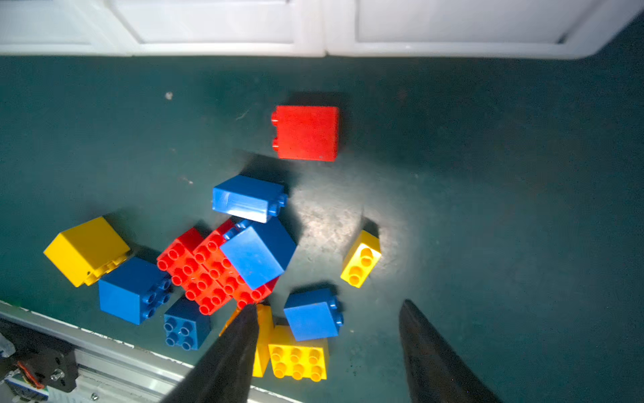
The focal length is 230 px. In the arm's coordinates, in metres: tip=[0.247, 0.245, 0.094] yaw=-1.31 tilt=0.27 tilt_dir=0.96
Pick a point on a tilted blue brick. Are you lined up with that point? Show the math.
Tilted blue brick: at (256, 256)
Spot straight below the gripper: (339, 229)
Offset right in the picture ≈ -0.054 m
Offset up in the picture ≈ -0.008 m
Picture right, in the arm's axes = (cos(yaw), sin(yaw)) = (cos(-1.31), sin(-1.31)) = (0.258, -0.966)
Picture up, in the arm's axes = (-sin(yaw), cos(yaw)) = (0.966, 0.258)
Move = offset right × picture right + offset up × picture up = -0.054 × (0.258, -0.966) + (-0.008) × (0.966, 0.258) = (-0.022, 0.050) m
New position = tip + move = (0.247, 0.245) + (-0.022, 0.050) = (0.225, 0.295) m
Distance to move = √((-0.022)² + 0.050²) = 0.055 m
Lined up (within 0.02 m)? 0.055 ≥ 0.02, so no
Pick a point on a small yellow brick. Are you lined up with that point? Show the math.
Small yellow brick: at (361, 259)
Spot straight below the gripper: (339, 229)
Offset right in the picture ≈ 0.017 m
Offset up in the picture ≈ -0.010 m
Picture right, in the arm's axes = (cos(yaw), sin(yaw)) = (cos(-1.31), sin(-1.31)) = (0.258, -0.966)
Picture up, in the arm's axes = (-sin(yaw), cos(yaw)) = (0.966, 0.258)
Move = offset right × picture right + offset up × picture up = 0.017 × (0.258, -0.966) + (-0.010) × (0.966, 0.258) = (-0.005, -0.019) m
New position = tip + move = (0.247, 0.245) + (-0.005, -0.019) = (0.242, 0.226) m
Distance to move = √((-0.005)² + (-0.019)²) = 0.01965 m
Lined up (within 0.02 m)? 0.01965 < 0.02, so yes
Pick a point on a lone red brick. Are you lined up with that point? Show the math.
Lone red brick: at (306, 133)
Spot straight below the gripper: (339, 229)
Offset right in the picture ≈ -0.020 m
Offset up in the picture ≈ 0.068 m
Picture right, in the arm's axes = (cos(yaw), sin(yaw)) = (cos(-1.31), sin(-1.31)) = (0.258, -0.966)
Picture up, in the arm's axes = (-sin(yaw), cos(yaw)) = (0.966, 0.258)
Move = offset right × picture right + offset up × picture up = -0.020 × (0.258, -0.966) + 0.068 × (0.966, 0.258) = (0.061, 0.037) m
New position = tip + move = (0.247, 0.245) + (0.061, 0.037) = (0.308, 0.282) m
Distance to move = √(0.061² + 0.037²) = 0.071 m
Lined up (within 0.02 m)? 0.071 ≥ 0.02, so no
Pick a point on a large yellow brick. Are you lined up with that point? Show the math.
Large yellow brick: at (87, 249)
Spot straight below the gripper: (339, 229)
Offset right in the picture ≈ -0.206 m
Offset up in the picture ≈ -0.021 m
Picture right, in the arm's axes = (cos(yaw), sin(yaw)) = (cos(-1.31), sin(-1.31)) = (0.258, -0.966)
Picture up, in the arm's axes = (-sin(yaw), cos(yaw)) = (0.966, 0.258)
Move = offset right × picture right + offset up × picture up = -0.206 × (0.258, -0.966) + (-0.021) × (0.966, 0.258) = (-0.073, 0.194) m
New position = tip + move = (0.247, 0.245) + (-0.073, 0.194) = (0.174, 0.439) m
Distance to move = √((-0.073)² + 0.194²) = 0.207 m
Lined up (within 0.02 m)? 0.207 ≥ 0.02, so no
